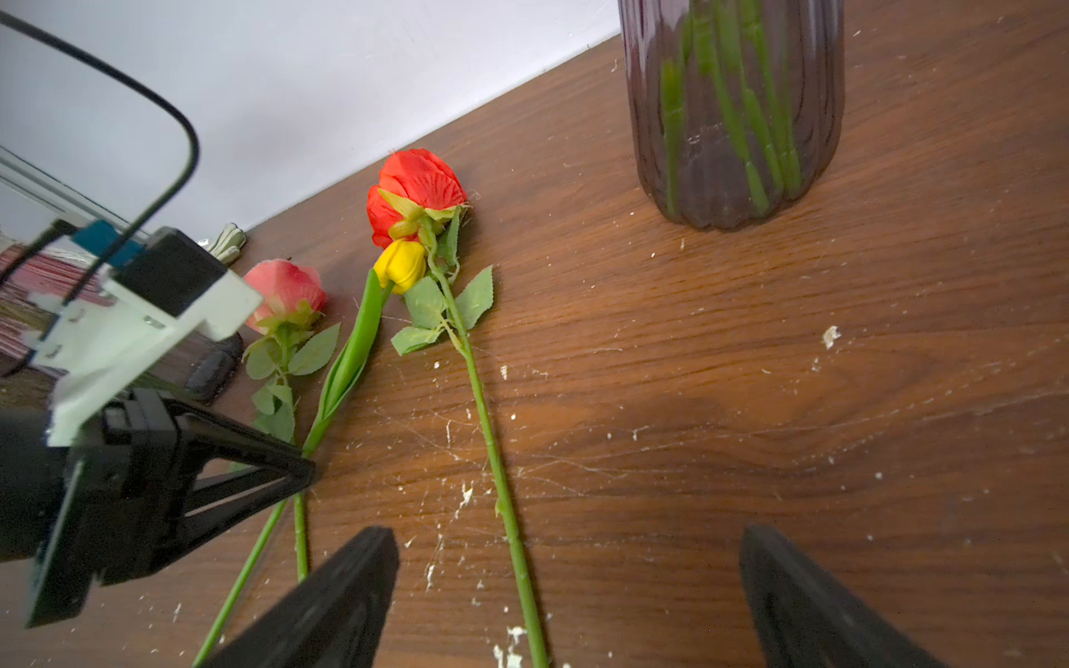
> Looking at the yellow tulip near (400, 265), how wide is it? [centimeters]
about 4.5 centimeters
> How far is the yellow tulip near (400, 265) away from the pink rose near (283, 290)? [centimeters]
about 12.5 centimeters
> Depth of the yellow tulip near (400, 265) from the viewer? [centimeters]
about 30.4 centimeters
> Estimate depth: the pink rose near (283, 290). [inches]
about 13.3 inches
